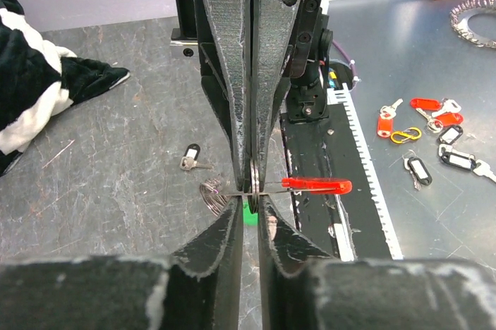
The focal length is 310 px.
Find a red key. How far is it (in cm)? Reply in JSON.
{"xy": [425, 104], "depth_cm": 52.2}
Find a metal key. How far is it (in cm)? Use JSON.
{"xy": [482, 170], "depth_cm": 44.8}
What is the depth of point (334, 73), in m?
0.58
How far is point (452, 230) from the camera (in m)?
0.41
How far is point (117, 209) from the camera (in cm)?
46.4
